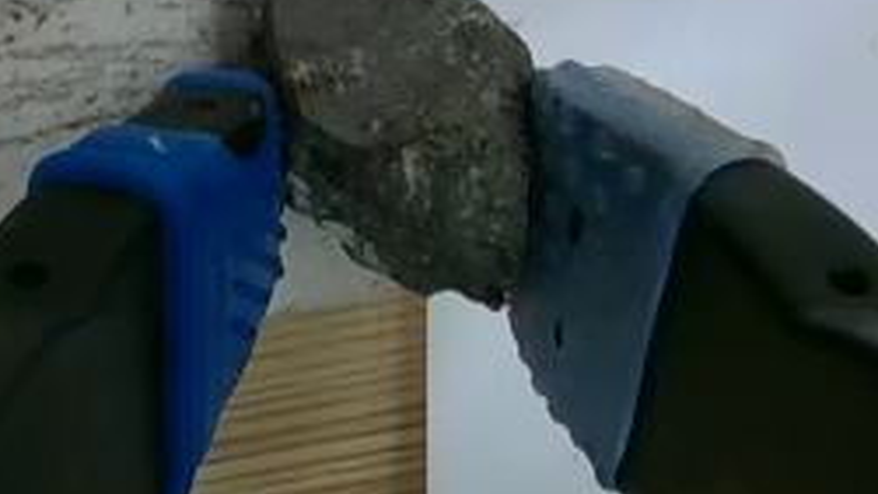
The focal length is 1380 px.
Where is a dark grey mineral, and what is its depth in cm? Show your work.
Position in the image: (400, 78)
Opposite edges: (292, 129), (529, 129)
Size in pixels = 529 - 292 = 237 px
Physical size ~ 2.2 cm
Distance from the camera = focal length * physical size / size in pixels = 1380 * 2.2 / 237 = 12.8 cm
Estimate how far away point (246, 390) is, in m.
0.148
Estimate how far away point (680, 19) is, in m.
0.132
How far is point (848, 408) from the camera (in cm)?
9.0
